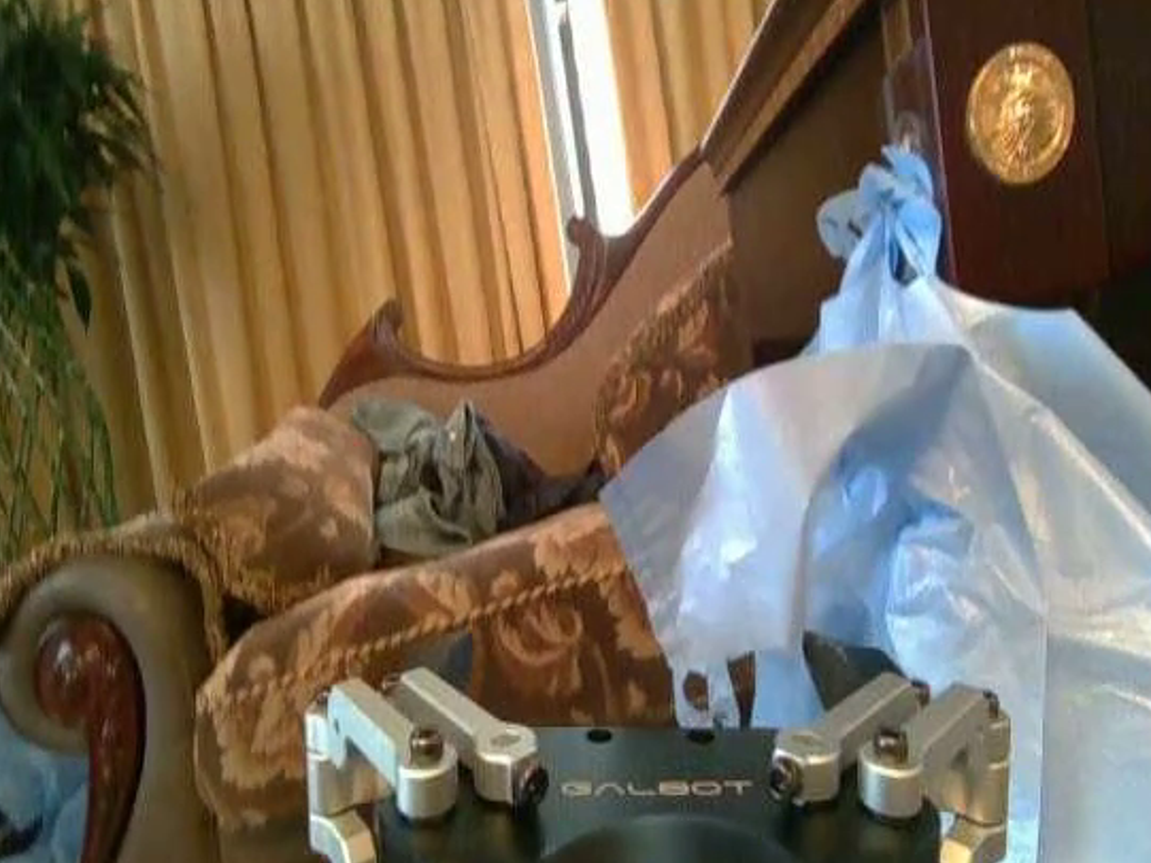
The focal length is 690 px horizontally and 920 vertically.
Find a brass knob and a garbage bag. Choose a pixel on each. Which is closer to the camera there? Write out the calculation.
Brass knob: pixel (1020, 111), depth ≈ 28.9 cm
Garbage bag: pixel (1015, 543), depth ≈ 24.9 cm
Comparison: 24.9 < 28.9
Answer: garbage bag
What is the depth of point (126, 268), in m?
2.490
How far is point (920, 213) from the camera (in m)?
0.304
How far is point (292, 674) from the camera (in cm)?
101.4
